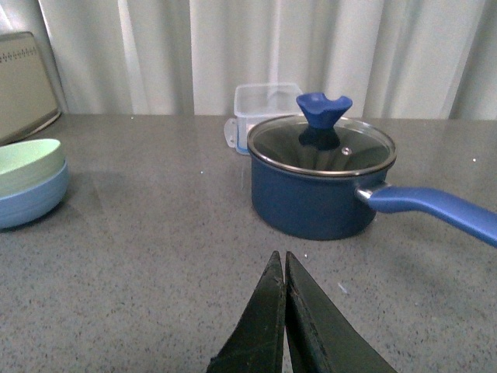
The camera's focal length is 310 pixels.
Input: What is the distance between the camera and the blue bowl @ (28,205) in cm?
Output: Close to 34.1 cm.
